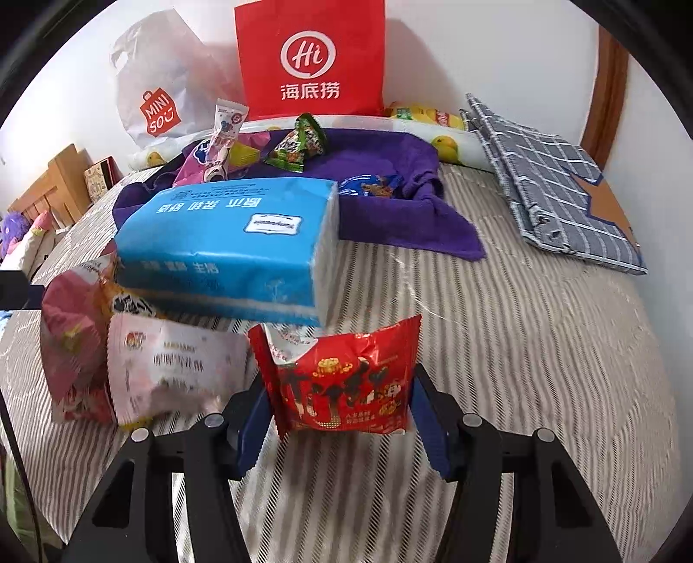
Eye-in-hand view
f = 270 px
please estimate depth for point x=276, y=492
Answer:
97 mm
Would you say point x=476, y=382 or point x=414, y=468 is farther from the camera?
Answer:
point x=476, y=382
Quick one: depth of point x=399, y=461?
Answer:
107 mm
how much further is point x=219, y=130 than point x=235, y=374 from the cam
Answer:
84 mm
Please verify whether the lens is less than 530 mm from point x=503, y=231. Write 1 for yes and 0 for no.
Answer:
1
How far is point x=219, y=130 to point x=235, y=374?
Answer:
238 mm
